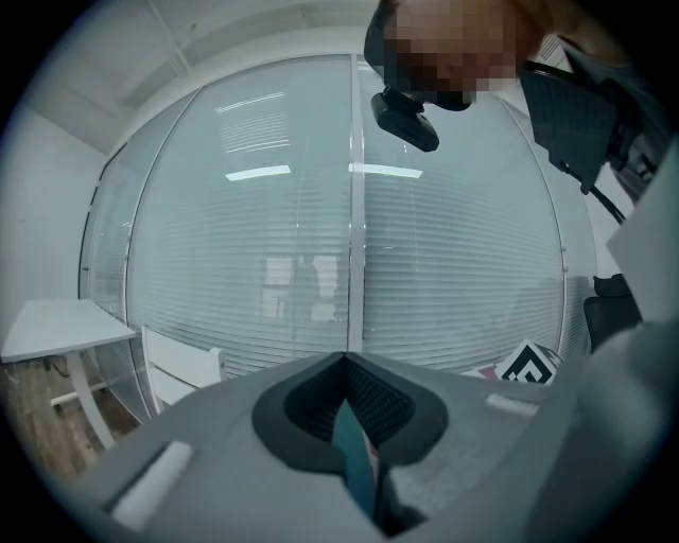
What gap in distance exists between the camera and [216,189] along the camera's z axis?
42.2 cm

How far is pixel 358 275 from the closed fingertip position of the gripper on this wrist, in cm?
28.8

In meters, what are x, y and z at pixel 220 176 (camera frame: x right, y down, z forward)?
(-0.417, -0.333, 0.425)

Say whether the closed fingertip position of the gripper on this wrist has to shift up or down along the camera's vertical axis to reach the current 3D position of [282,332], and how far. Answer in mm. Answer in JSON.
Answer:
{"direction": "down", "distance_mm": 107}

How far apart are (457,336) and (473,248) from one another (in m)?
0.270

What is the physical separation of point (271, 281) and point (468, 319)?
579 mm

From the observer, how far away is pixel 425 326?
0.397 m

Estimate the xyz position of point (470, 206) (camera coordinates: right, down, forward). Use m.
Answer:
(0.418, -0.216, 0.412)

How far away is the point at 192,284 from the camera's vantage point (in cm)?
40.5

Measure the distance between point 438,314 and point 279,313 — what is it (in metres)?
0.435

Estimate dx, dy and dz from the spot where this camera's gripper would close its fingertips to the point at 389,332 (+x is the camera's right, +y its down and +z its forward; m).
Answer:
(0.121, 0.104, 0.287)

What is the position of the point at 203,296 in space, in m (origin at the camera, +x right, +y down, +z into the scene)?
(-0.426, 0.073, 0.403)

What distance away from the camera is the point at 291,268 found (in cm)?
40.9

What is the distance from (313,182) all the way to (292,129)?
25.6cm

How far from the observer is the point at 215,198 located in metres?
0.420

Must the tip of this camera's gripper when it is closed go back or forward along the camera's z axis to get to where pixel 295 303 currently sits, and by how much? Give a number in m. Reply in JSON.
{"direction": "forward", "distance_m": 0.295}

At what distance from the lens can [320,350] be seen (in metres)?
0.399

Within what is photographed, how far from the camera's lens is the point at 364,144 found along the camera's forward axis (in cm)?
42.8

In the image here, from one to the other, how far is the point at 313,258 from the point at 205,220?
15.54 inches

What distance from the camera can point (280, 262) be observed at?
410mm

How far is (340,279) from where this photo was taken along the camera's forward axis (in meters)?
0.407

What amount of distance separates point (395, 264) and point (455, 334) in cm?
28.1
